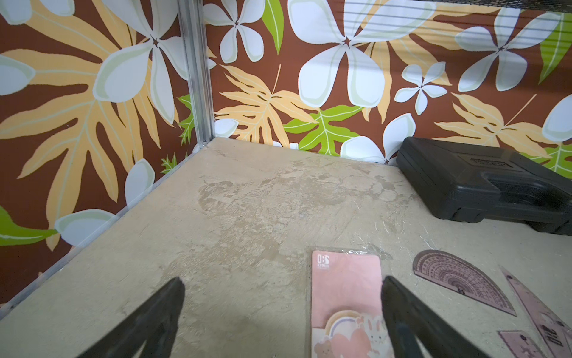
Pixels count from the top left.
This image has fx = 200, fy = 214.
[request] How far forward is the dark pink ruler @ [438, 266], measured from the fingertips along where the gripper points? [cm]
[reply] 11.5
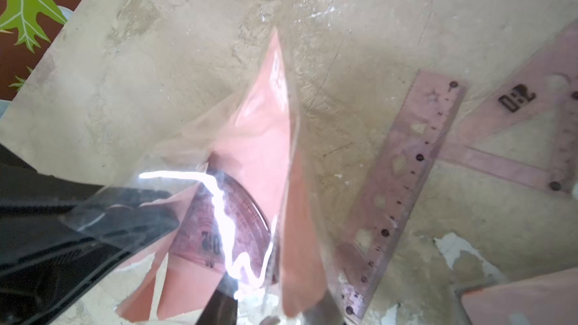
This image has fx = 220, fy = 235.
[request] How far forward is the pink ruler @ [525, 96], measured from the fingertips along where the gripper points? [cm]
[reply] 6.9
